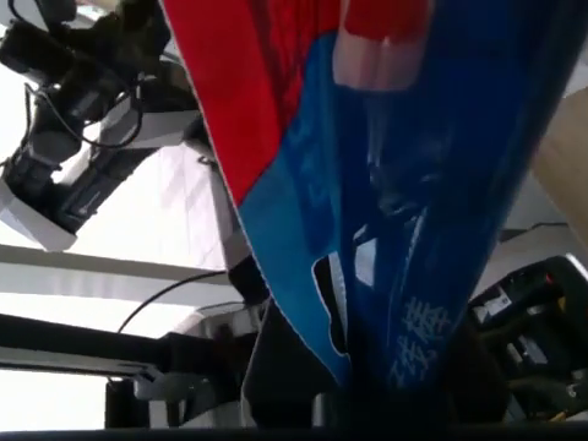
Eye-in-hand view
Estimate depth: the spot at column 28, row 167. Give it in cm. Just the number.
54.7
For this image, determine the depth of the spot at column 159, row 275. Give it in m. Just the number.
1.633
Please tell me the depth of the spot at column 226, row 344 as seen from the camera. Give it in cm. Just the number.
45.2
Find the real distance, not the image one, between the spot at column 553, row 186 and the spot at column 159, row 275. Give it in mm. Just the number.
1496
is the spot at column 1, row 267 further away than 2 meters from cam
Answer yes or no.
no
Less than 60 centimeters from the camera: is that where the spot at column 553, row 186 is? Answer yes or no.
yes
